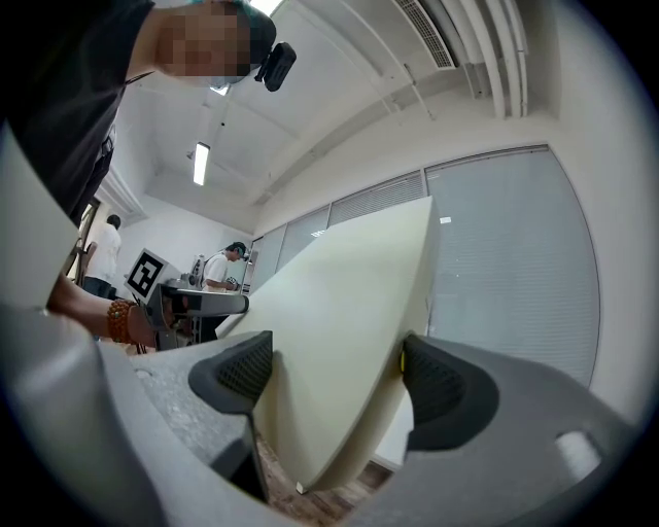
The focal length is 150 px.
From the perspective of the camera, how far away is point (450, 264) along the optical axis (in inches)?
33.31

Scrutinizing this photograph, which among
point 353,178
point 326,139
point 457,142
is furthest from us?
point 326,139

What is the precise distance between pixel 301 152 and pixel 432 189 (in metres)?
2.258

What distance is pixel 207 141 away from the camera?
6.794 feet

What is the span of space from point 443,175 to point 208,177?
4.846 metres

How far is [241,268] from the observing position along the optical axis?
3801 mm

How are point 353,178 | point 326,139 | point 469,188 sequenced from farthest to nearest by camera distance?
point 326,139 > point 353,178 > point 469,188

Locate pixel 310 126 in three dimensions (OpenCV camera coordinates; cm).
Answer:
(-31.5, -207.5, 199.0)

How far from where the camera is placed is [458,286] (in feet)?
2.543

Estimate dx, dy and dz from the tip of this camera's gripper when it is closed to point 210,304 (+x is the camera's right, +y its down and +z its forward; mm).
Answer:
(-138, 2, 50)

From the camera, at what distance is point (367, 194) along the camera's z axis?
1.571 m

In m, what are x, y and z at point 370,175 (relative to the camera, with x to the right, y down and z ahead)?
(0.443, -0.932, 1.595)

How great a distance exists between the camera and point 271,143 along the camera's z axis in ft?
7.636

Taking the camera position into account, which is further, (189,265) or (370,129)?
(189,265)

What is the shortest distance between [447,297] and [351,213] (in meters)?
1.215

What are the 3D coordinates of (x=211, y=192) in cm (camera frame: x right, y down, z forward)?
(-332.3, -183.6, 353.5)

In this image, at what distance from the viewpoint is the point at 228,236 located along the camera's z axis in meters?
3.838

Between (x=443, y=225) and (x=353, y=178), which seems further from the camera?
(x=353, y=178)

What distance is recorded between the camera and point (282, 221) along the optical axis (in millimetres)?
2874

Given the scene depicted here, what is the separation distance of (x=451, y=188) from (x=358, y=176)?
3.507ft

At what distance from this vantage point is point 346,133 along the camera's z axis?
6.868 feet

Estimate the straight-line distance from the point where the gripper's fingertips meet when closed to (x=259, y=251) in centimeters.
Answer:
360.7

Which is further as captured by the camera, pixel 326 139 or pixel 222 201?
pixel 222 201

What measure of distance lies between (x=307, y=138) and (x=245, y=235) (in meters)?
3.189

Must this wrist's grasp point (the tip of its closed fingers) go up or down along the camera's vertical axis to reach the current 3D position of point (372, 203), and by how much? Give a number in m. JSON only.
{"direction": "up", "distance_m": 0.608}

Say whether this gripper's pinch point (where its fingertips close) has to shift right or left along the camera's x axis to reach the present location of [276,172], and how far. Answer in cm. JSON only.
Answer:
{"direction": "left", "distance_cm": 109.7}

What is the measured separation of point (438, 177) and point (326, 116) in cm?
181.0
